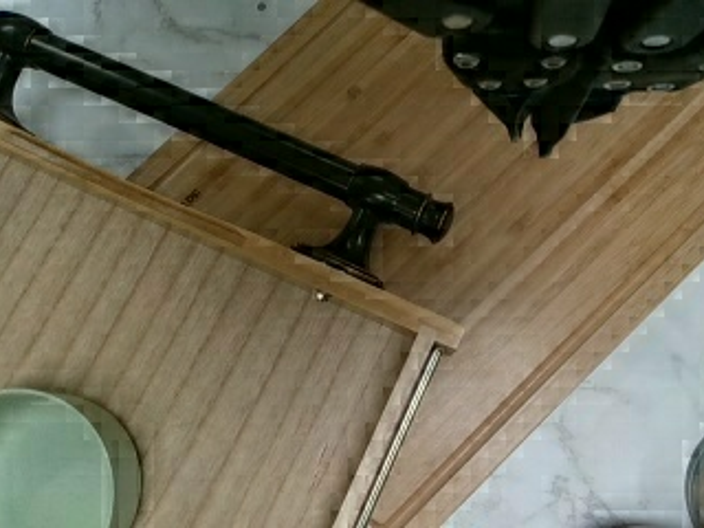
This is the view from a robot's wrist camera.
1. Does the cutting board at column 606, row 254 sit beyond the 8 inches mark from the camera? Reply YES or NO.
YES.
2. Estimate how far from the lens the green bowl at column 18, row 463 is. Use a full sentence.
The distance between the camera and the green bowl at column 18, row 463 comes out to 16.4 inches.
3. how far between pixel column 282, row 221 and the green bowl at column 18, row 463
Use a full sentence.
In the real scene, pixel column 282, row 221 and the green bowl at column 18, row 463 are separated by 8.3 inches, point to point.
